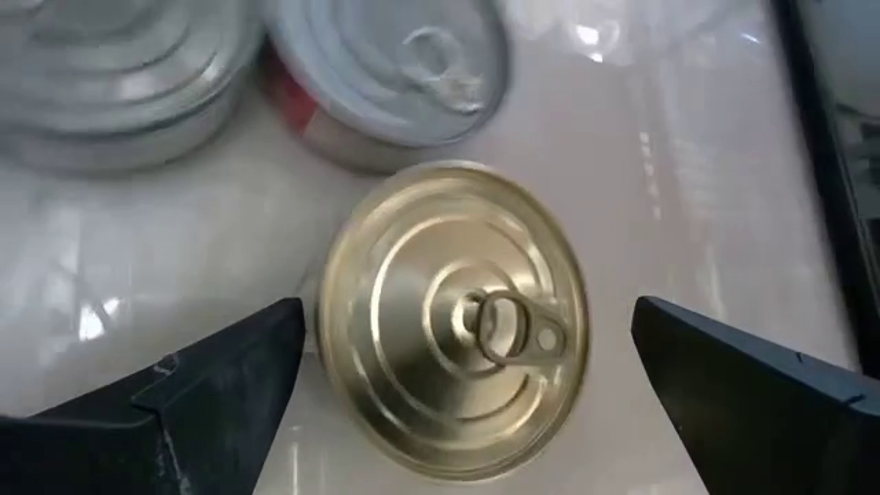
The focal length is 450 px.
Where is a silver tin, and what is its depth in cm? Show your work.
Pixel: (399, 63)
Opposite edges: (270, 85), (506, 85)
Size in pixels = 506 - 270 = 236 px
Physical size ≈ 7.9 cm
Distance = focal length · physical size / size in pixels = 450 · 7.9 / 236 = 15.1 cm
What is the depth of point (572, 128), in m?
0.225
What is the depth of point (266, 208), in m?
0.147
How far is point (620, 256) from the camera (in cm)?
22.5
